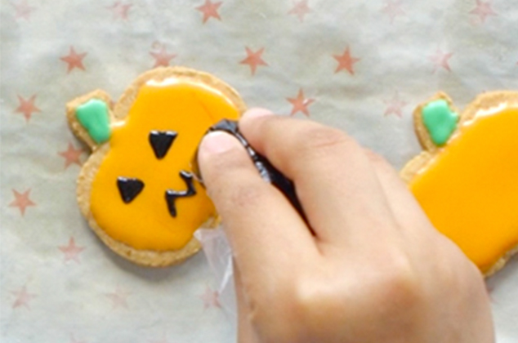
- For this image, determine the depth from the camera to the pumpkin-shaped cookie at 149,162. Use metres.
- 0.366 m
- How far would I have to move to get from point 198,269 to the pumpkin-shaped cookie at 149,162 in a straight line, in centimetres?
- 4.1 cm
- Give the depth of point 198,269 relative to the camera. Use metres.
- 0.374 m
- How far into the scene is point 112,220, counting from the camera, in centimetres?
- 36.5 cm
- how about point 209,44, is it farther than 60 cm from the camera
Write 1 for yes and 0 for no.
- 0
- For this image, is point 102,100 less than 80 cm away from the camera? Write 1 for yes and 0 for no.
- 1
